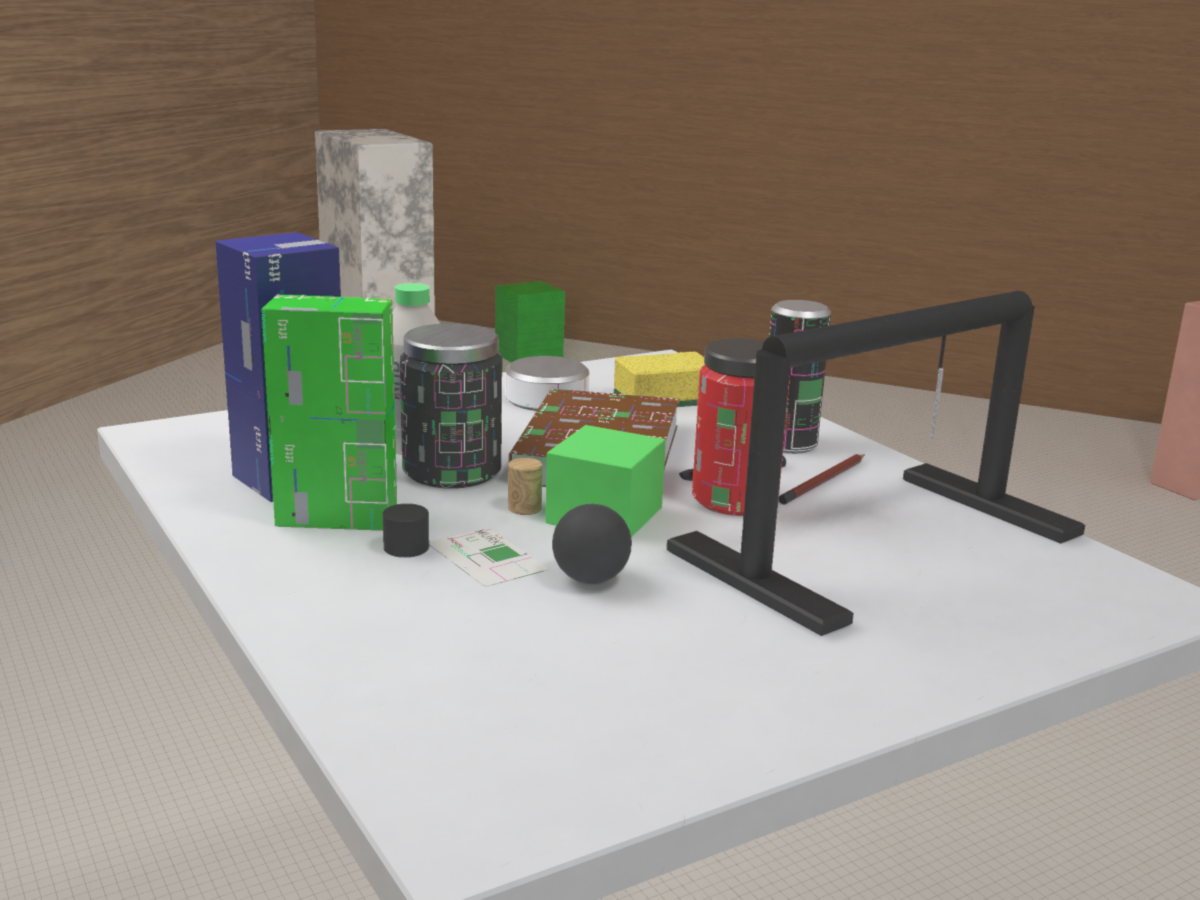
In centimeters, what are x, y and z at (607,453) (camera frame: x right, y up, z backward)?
(0.6, -0.3, -98.1)

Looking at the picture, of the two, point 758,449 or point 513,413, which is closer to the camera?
point 758,449

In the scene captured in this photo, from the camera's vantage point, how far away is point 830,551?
97.0 centimetres

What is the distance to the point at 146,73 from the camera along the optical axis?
383.9cm

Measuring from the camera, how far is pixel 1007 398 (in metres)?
1.018

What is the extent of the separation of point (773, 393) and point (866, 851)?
50.59 inches

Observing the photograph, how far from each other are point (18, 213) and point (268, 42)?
1.236 metres

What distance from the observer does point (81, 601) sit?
8.469 ft

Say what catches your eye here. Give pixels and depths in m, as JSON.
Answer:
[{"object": "can", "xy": [542, 378], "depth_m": 1.245}, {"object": "ball", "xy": [591, 543], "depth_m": 0.872}]

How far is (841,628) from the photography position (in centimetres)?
85.4

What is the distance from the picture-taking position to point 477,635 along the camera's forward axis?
82.8 cm

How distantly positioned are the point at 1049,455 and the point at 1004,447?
2732 mm

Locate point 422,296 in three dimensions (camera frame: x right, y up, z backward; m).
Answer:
(-0.154, 0.133, -1.101)

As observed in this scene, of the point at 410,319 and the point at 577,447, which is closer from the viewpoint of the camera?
the point at 577,447

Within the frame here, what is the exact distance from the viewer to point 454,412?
1.033m

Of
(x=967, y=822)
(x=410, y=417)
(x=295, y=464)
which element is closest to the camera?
(x=295, y=464)

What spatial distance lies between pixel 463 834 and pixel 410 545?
1.071 feet

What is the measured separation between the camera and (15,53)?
3382 mm
